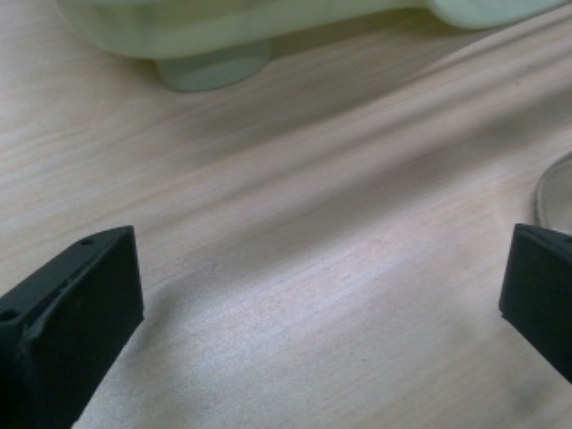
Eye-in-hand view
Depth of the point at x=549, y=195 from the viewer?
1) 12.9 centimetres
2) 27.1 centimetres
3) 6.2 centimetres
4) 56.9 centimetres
1) 12.9 centimetres
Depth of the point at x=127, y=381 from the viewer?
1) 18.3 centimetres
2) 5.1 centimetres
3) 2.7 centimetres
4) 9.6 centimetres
4) 9.6 centimetres
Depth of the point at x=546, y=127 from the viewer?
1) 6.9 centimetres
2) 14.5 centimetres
2) 14.5 centimetres
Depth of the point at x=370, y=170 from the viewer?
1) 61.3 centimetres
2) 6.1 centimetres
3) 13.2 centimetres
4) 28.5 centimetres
3) 13.2 centimetres
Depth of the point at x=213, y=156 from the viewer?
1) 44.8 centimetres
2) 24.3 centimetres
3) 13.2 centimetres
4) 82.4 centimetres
3) 13.2 centimetres
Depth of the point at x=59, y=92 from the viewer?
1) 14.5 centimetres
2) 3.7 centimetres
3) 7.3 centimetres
1) 14.5 centimetres
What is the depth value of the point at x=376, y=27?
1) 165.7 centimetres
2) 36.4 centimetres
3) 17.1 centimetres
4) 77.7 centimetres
3) 17.1 centimetres
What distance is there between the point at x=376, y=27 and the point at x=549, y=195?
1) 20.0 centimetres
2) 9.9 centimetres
2) 9.9 centimetres
